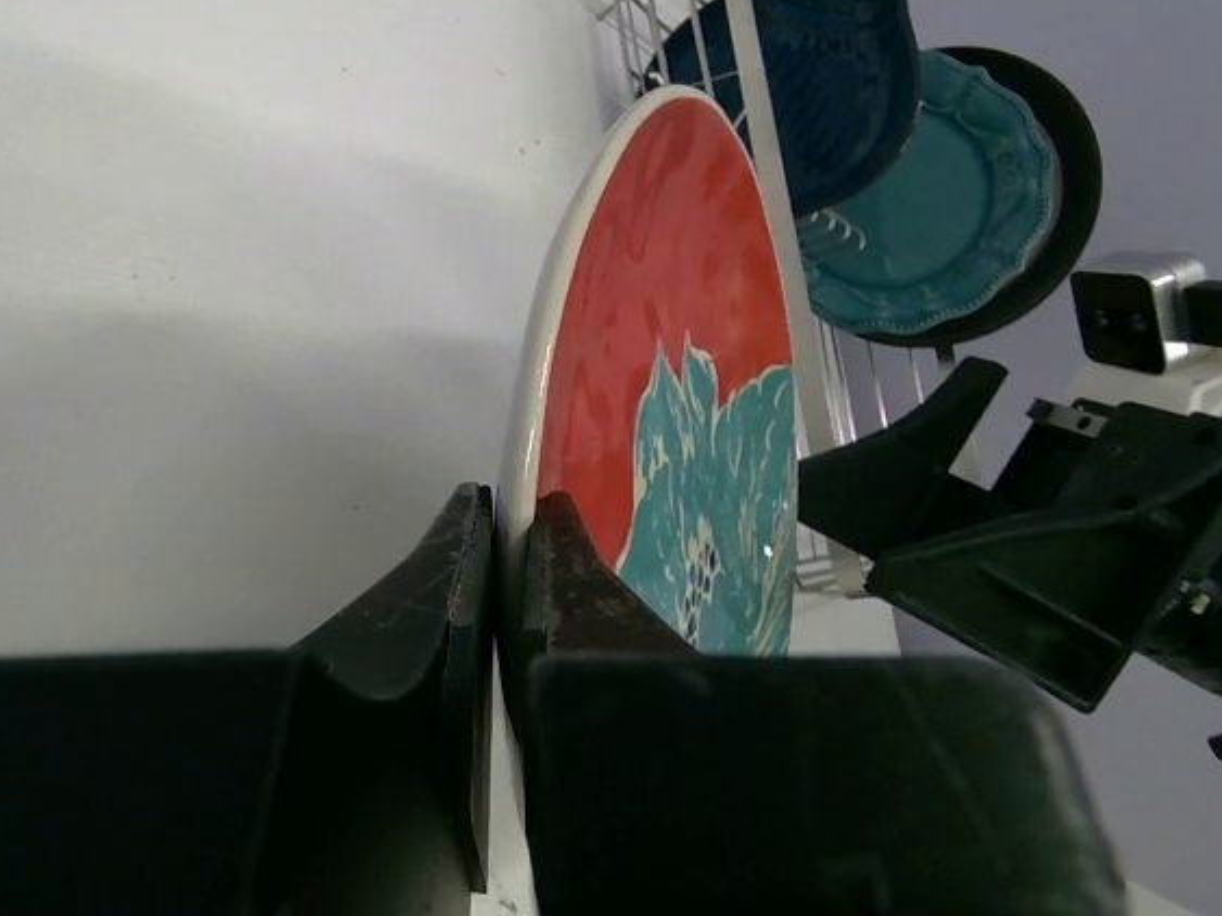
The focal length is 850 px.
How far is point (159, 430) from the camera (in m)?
0.25
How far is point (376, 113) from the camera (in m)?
0.36
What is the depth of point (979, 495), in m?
0.35
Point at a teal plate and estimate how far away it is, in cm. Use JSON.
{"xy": [953, 220], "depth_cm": 58.2}
